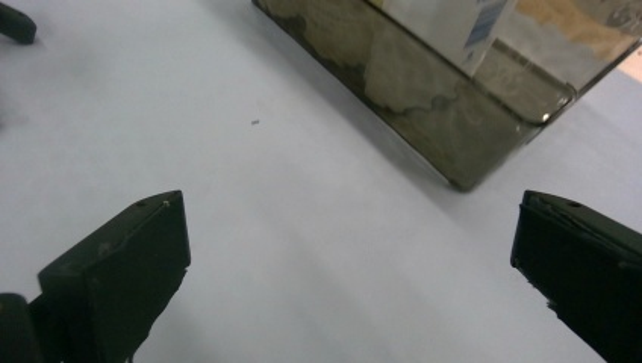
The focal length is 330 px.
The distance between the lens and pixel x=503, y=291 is 19 centimeters.
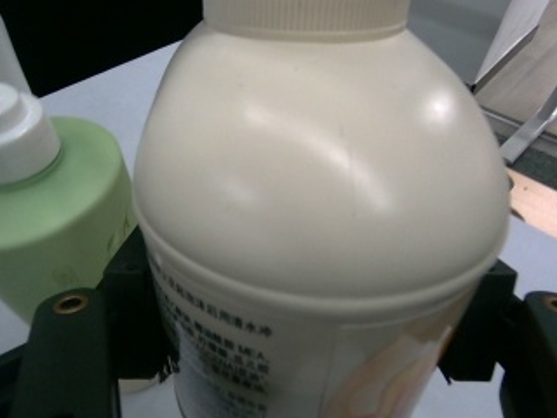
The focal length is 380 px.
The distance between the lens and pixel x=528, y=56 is 189 centimeters.
